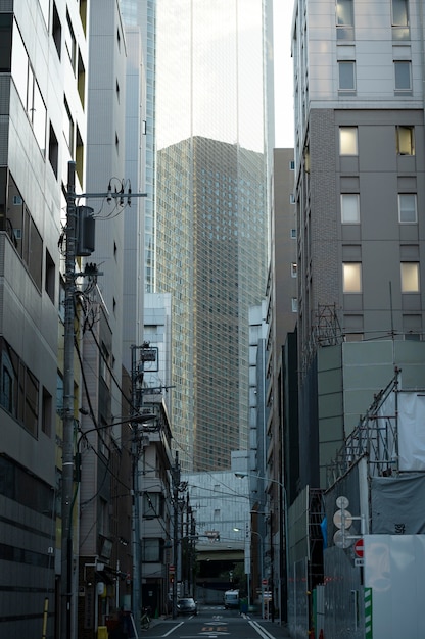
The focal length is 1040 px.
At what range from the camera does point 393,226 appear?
56000mm

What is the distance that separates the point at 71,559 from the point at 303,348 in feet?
133

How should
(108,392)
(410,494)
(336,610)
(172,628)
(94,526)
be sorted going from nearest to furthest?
(410,494) → (336,610) → (94,526) → (108,392) → (172,628)

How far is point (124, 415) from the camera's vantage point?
62938mm

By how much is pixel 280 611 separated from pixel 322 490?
32161 mm

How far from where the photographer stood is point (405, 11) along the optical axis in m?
58.6

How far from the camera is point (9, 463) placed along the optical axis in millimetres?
25359

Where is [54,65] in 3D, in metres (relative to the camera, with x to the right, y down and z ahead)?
(-5.13, -8.24, 33.81)

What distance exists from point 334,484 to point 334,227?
24.3 meters

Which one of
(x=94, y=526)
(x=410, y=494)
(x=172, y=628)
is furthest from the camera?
(x=172, y=628)

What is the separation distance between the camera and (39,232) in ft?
98.3

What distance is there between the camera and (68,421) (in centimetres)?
2322

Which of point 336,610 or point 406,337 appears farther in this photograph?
point 406,337

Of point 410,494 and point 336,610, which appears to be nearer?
point 410,494

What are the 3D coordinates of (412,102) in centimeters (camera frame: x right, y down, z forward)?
(1096, -1191, 5712)

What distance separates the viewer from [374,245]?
55.7m

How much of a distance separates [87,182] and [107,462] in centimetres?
1539

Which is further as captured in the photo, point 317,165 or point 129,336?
point 129,336

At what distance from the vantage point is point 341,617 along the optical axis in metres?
28.3

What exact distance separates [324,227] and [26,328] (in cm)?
3114

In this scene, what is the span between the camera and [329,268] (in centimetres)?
5559

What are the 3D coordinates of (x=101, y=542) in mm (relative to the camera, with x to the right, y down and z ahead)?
(-5130, 10331, 48188)

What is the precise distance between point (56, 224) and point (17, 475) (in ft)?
34.1
